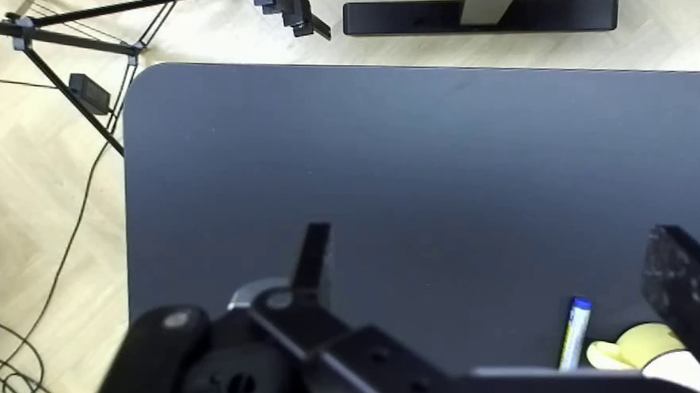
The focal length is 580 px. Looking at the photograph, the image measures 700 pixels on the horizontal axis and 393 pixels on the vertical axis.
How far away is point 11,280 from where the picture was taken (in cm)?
157.7

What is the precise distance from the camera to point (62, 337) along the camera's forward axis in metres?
1.57

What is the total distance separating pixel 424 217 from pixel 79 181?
45.65 inches

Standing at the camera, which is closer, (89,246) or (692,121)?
(692,121)

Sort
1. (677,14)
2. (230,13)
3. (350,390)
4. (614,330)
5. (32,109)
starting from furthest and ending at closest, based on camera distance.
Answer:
1. (32,109)
2. (230,13)
3. (677,14)
4. (614,330)
5. (350,390)

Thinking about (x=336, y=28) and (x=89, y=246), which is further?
(x=89, y=246)

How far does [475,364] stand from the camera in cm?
63.0

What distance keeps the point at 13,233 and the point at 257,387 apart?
167.0 cm

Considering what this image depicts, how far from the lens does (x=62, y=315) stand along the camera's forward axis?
156.3 centimetres

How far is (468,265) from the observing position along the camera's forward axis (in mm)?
615

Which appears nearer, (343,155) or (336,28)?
(343,155)

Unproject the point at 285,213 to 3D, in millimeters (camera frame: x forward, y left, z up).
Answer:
(638, 70, -18)

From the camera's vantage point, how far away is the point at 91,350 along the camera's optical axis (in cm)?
156.1

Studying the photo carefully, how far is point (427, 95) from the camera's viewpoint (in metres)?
0.60

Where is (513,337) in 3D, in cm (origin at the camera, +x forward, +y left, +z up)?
(61.9, -17.6, -15.1)

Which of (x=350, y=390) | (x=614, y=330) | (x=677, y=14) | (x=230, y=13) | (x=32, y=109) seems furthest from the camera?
(x=32, y=109)

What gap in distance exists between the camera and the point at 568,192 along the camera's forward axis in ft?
1.93

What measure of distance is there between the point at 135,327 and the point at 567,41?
1.26m

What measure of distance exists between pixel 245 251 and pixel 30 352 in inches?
48.97

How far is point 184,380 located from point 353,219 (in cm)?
53.1

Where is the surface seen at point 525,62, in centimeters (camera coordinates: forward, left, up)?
(122.8, -38.0, 29.1)

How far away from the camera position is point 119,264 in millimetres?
1505

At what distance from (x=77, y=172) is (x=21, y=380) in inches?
23.51
